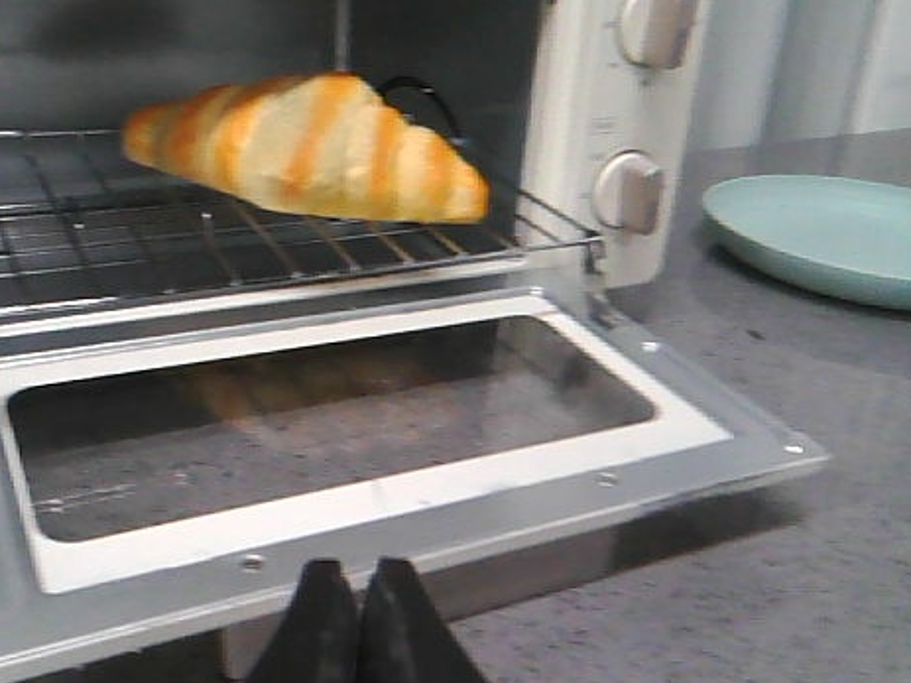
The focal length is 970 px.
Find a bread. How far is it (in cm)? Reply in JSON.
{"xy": [319, 146], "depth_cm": 37.8}
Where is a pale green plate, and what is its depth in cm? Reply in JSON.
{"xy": [860, 241], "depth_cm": 62.4}
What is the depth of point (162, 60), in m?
0.543
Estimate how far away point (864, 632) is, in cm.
30.5
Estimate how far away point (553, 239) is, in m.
0.446
